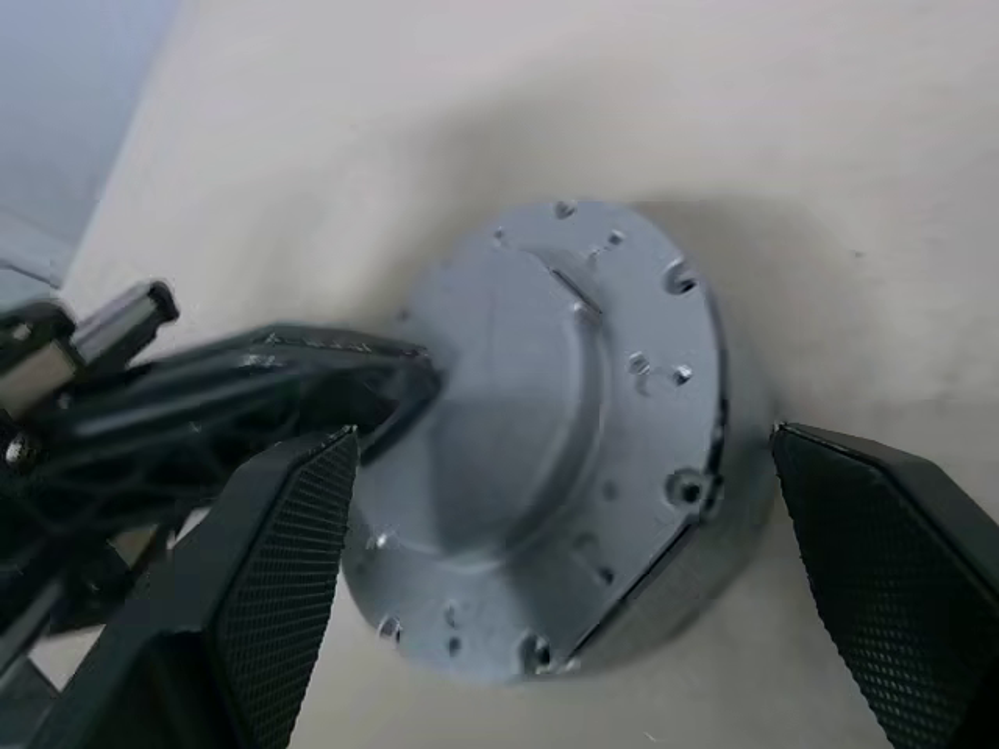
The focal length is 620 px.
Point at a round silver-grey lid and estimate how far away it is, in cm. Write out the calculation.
Location: (547, 429)
Endpoints: (535, 675), (605, 203)
Size in pixels = √((605 - 535)² + (675 - 203)²) = 477 px
True size ≈ 8.2 cm
Depth = focal length × true size / size in pixels = 620 × 8.2 / 477 = 10.7 cm
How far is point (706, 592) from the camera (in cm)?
10.6
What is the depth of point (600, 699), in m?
0.11
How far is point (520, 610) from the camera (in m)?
0.10
